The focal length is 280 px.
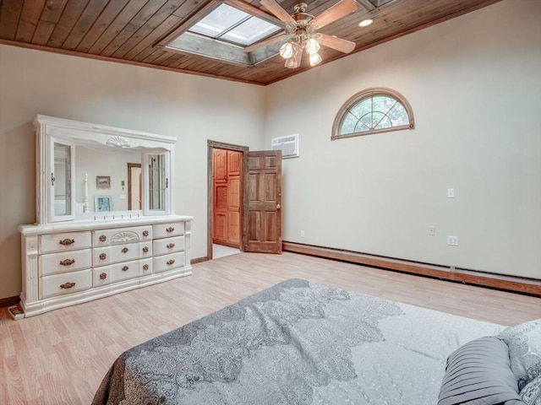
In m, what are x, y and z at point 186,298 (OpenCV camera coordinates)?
(-0.95, 1.09, 3.20)

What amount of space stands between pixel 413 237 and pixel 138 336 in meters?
3.63

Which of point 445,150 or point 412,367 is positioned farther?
point 445,150

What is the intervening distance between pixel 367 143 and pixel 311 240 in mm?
1945

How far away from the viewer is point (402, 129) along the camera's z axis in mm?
4102

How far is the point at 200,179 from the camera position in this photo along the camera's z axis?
482cm

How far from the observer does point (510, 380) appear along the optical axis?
2.37 feet

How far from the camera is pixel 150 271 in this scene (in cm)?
366

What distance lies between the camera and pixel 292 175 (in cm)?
547

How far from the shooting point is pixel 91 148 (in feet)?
11.7

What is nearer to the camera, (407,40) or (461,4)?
(461,4)

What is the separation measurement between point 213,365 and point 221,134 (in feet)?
14.7

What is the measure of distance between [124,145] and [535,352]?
160 inches

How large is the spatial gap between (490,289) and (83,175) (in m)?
5.18

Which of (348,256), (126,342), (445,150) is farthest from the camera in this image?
(348,256)

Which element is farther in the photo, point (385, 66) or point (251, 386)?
point (385, 66)

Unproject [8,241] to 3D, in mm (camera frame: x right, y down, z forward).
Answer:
(-2870, 430, 3086)

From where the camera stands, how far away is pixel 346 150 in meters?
4.70

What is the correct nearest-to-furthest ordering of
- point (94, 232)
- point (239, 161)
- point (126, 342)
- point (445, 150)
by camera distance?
point (126, 342)
point (94, 232)
point (445, 150)
point (239, 161)

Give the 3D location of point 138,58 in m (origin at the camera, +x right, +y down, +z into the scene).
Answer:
(-1.84, -2.00, 3.92)

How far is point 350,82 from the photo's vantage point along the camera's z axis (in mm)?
4605

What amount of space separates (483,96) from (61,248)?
5.14 metres

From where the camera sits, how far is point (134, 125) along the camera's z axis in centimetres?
404
